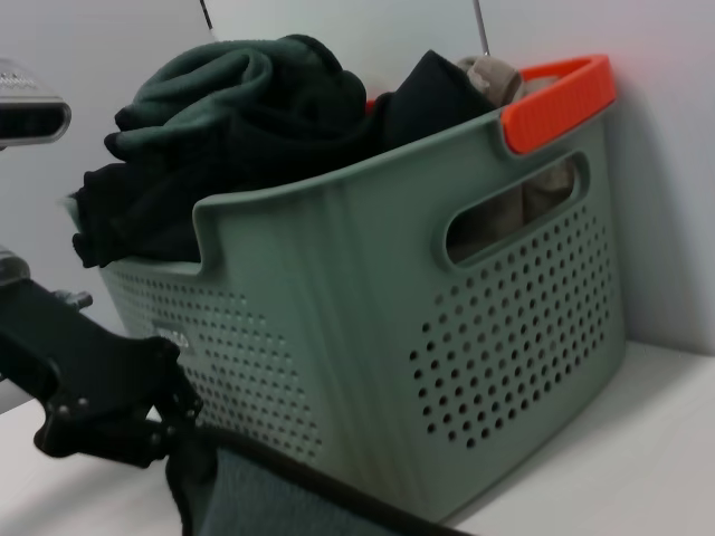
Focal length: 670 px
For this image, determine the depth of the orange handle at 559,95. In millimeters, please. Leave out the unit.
364
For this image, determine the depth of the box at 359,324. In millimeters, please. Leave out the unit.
323
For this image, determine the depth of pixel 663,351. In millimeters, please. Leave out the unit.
479
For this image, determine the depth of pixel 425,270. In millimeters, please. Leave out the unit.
336
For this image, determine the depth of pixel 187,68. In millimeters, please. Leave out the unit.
493
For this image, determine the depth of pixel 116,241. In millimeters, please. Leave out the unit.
444
